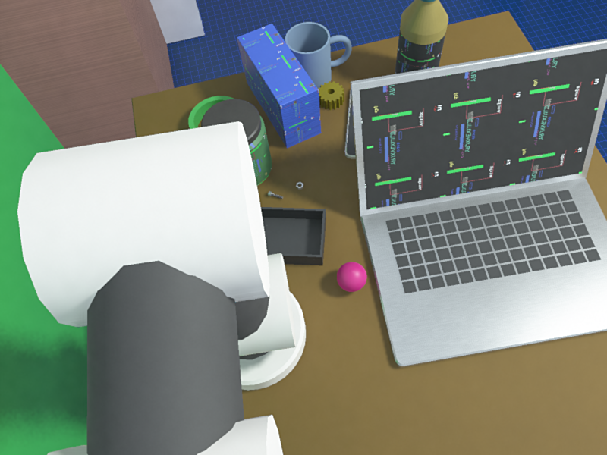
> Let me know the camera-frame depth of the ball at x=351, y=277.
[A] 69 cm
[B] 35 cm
A
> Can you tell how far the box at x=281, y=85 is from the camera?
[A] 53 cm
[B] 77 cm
B
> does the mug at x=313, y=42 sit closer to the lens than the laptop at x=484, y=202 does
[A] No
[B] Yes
A
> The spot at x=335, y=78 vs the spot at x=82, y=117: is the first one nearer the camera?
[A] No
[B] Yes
B
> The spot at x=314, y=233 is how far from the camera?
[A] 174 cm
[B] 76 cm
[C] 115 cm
B
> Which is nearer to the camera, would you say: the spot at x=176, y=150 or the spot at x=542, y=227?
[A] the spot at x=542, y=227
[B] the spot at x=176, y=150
B
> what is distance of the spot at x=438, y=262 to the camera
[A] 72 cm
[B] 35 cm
A
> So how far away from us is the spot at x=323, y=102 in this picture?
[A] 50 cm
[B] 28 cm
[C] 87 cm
C
